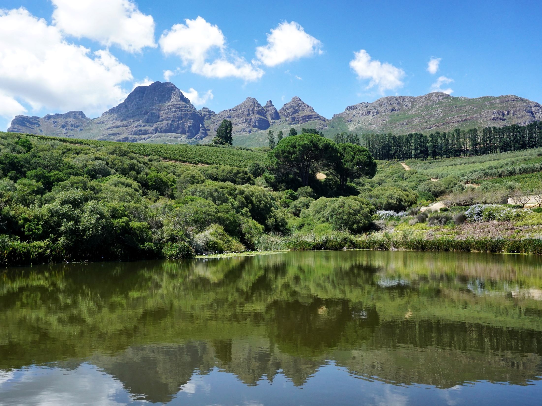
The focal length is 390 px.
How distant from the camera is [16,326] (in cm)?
795

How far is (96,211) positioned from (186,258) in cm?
670

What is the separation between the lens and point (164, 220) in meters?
28.0

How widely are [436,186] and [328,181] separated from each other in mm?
17889

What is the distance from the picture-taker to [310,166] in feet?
228

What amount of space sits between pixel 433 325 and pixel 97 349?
21.8ft

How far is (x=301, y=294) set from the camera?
39.8ft

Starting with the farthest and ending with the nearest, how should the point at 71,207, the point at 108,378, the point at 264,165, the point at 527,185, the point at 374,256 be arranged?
the point at 264,165 → the point at 527,185 → the point at 374,256 → the point at 71,207 → the point at 108,378

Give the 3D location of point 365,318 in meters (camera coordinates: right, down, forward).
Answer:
(2.14, 2.64, 8.87)

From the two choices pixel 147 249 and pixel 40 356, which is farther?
pixel 147 249

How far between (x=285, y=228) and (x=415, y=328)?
37.1 m

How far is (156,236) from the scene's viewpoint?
27.0 meters

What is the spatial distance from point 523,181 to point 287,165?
1459 inches

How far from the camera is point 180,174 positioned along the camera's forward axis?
2043 inches

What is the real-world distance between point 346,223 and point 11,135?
148 feet

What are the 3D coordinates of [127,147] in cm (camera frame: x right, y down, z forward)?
(-2657, -1026, 7117)

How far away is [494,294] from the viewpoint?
12093 mm

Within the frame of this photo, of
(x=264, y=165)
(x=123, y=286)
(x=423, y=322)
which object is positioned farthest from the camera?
(x=264, y=165)

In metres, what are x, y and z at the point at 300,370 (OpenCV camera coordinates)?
(0.44, 2.51, 5.82)

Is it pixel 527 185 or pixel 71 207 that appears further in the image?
pixel 527 185

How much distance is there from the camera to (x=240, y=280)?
50.8ft

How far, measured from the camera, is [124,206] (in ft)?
88.3

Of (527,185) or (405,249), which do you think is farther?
(527,185)
